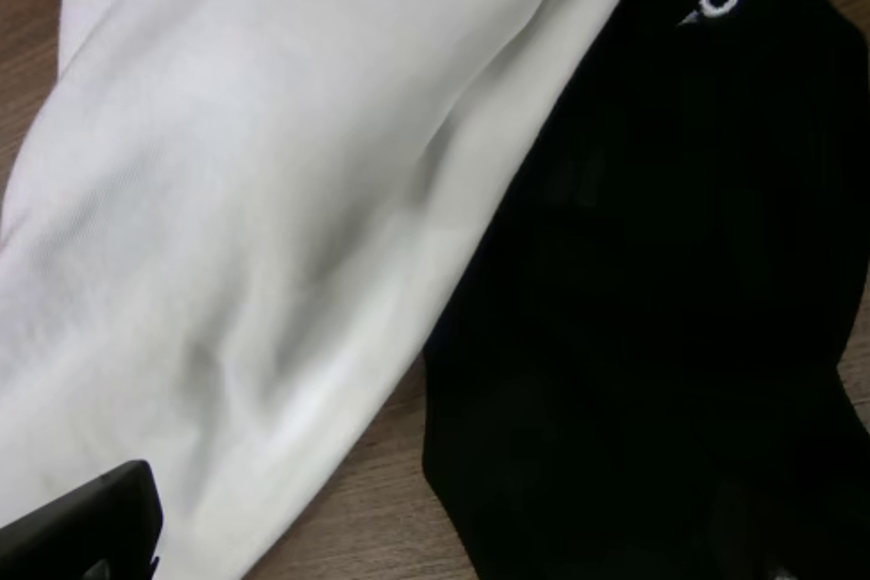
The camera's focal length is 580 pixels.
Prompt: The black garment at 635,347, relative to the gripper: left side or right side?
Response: Right, that's it.

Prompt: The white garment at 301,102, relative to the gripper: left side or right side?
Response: Left, that's it.

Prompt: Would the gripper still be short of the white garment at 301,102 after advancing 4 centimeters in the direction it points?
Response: yes

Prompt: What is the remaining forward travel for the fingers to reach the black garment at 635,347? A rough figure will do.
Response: 3 inches forward.

